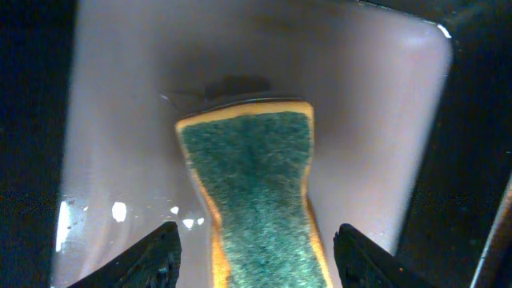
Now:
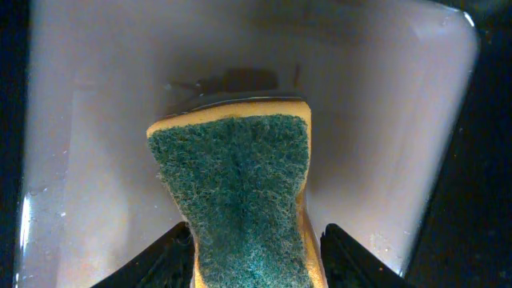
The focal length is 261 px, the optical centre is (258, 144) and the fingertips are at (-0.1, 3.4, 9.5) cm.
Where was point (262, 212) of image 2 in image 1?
[273, 193]
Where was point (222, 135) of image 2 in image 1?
[239, 129]
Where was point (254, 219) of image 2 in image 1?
[266, 200]
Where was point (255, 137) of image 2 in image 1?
[267, 130]
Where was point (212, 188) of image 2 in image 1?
[232, 173]
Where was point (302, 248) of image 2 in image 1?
[306, 223]
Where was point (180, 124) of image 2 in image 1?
[205, 120]
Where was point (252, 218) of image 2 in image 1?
[264, 199]
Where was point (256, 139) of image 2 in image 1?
[268, 132]
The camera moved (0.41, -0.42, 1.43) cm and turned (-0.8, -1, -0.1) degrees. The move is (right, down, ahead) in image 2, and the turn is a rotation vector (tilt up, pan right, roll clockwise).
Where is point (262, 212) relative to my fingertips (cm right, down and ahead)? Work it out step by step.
Match in image 1: (273, 193)
Lens distortion: small
Corrected for the turn = (273, 193) rotated by (0.8, 1, 0.1) degrees = (277, 189)
Disparity in y = 189 - 212 = -23 px
Pixels from centre = 189 - 144 = 45 px
Depth = (focal length * move down - pixels from centre * move ahead) / disparity = (261 * (-0.42) - 45 * 1.43) / (-23) = (-109.62 - 64.35) / (-23) = -173.97 / (-23) = 7.6 cm
Right of the camera = (x - centre x) * depth / focal length = (262 - 258) * 7.6 / 261 = 0.1 cm
Down from the camera = (y - centre y) * depth / focal length = (212 - 144) * 7.6 / 261 = 2.0 cm
Offset = (right, down, depth) - fingertips = (0.1, 2.0, 7.6) - (-0.1, 3.4, 9.5) = (0.2, -1.4, -1.9) cm
Between the fingers? no
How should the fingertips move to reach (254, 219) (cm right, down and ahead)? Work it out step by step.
Match in image 1: (266, 200)
Lens distortion: small
Corrected for the turn = (266, 200) rotated by (0.8, 1, 0.1) degrees = (270, 196)
Disparity in y = 196 - 219 = -23 px
Pixels from centre = 196 - 144 = 52 px
Depth = (focal length * move down - pixels from centre * move ahead) / disparity = (261 * (-0.42) - 52 * 1.43) / (-23) = (-109.62 - 74.36) / (-23) = -183.98 / (-23) = 8.0 cm
Right of the camera = (x - centre x) * depth / focal length = (254 - 258) * 8.0 / 261 = -0.1 cm
Down from the camera = (y - centre y) * depth / focal length = (219 - 144) * 8.0 / 261 = 2.3 cm
Offset = (right, down, depth) - fingertips = (-0.1, 2.3, 8.0) - (-0.1, 3.4, 9.5) = (0.0, -1.1, -1.5) cm
Between the fingers? maybe
